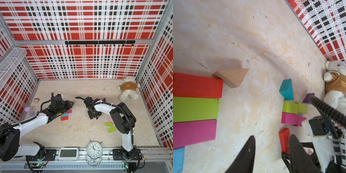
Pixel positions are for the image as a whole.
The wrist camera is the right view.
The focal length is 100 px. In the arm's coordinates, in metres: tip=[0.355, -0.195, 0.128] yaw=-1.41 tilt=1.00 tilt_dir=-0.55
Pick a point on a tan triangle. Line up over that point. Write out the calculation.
Tan triangle: at (232, 77)
Spot straight below the gripper: (226, 126)
Error right in the image ≈ -0.010 m (measured in the arm's xy plane; from this camera angle, the point appears right of the landing spot)
Error up in the image ≈ 0.076 m
Image right, in the arm's axes = (cos(yaw), sin(yaw)) = (cos(-1.41), sin(-1.41)) = (0.160, -0.987)
Image up, in the arm's axes = (-sin(yaw), cos(yaw)) = (0.987, 0.160)
Move = error right × image right + error up × image up = -0.010 × (0.160, -0.987) + 0.076 × (0.987, 0.160) = (0.073, 0.022) m
Target = tip + move = (0.355, -0.195) + (0.073, 0.022) = (0.428, -0.173) m
Distance to move = √(0.073² + 0.022²) = 0.076 m
Already lined up (within 0.02 m)? 0.076 ≥ 0.02, so no
